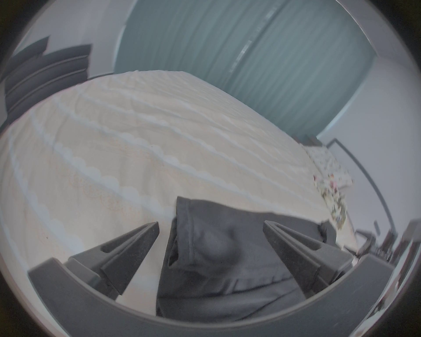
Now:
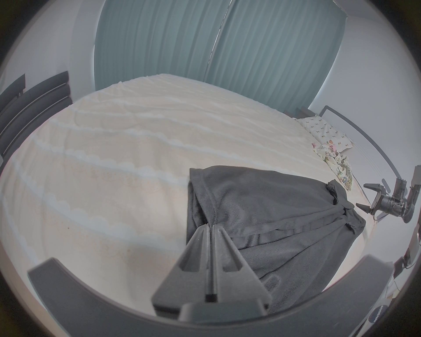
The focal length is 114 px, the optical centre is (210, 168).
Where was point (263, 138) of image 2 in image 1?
[267, 167]
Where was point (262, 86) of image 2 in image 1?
[277, 106]
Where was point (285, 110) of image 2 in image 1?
[294, 134]
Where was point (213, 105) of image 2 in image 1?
[224, 119]
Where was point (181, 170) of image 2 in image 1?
[169, 197]
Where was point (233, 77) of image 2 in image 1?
[251, 90]
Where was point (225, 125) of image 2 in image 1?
[230, 146]
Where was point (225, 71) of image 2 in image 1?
[245, 83]
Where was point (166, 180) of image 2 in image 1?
[150, 209]
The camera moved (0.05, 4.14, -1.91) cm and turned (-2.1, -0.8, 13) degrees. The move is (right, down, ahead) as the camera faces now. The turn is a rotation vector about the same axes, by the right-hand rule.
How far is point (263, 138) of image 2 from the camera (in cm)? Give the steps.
In image 1: (267, 167)
Lens distortion: too large to triangulate
Estimated depth ≈ 33.6 cm
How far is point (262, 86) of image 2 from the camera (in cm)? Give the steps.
In image 1: (277, 106)
Lens distortion: too large to triangulate
Estimated depth ≈ 122.7 cm
